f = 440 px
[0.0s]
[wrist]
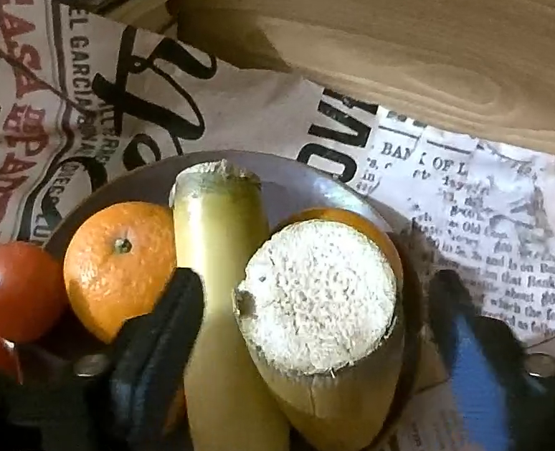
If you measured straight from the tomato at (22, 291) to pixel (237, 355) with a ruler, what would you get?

Roughly 95 millimeters.

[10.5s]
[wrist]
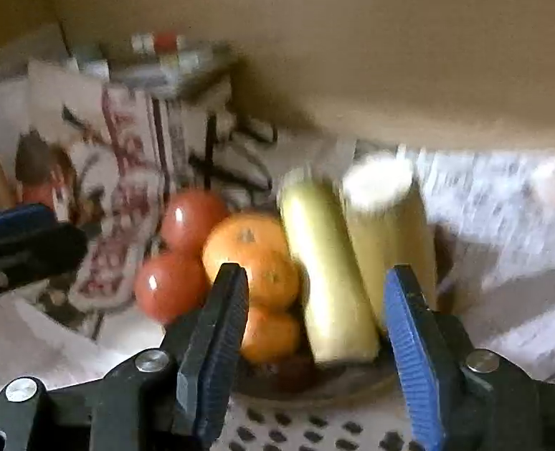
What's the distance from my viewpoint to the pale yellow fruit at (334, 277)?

Roughly 237 millimeters.

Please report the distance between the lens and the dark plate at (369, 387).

Roughly 214 millimeters.

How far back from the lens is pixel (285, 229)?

Roughly 268 millimeters.

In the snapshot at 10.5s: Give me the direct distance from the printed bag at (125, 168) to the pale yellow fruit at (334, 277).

Roughly 255 millimeters.

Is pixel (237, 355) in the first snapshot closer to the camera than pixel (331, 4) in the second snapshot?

Yes.

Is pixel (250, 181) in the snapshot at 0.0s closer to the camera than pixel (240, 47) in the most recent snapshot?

Yes.

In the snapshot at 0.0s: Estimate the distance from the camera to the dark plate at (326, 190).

Roughly 236 millimeters.

